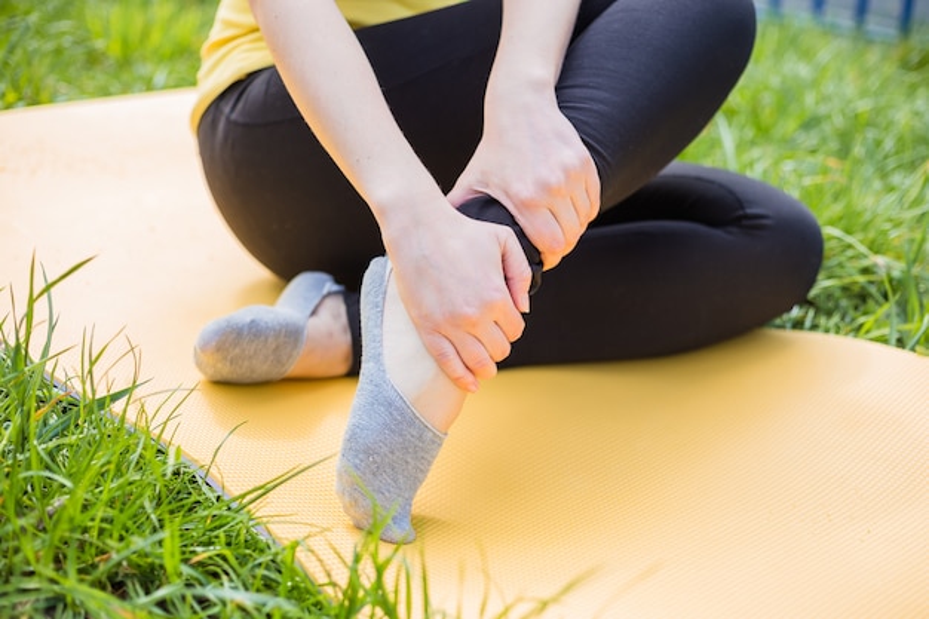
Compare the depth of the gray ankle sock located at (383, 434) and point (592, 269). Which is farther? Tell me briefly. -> Point (592, 269), I'd say.
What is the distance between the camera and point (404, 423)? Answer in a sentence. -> It's roughly 4.2 ft from the lens.
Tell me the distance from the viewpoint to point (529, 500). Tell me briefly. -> 4.5 ft or so.
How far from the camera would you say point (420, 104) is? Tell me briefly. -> 4.8 ft.
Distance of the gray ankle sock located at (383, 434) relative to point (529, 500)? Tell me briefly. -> Just about 0.5 ft.
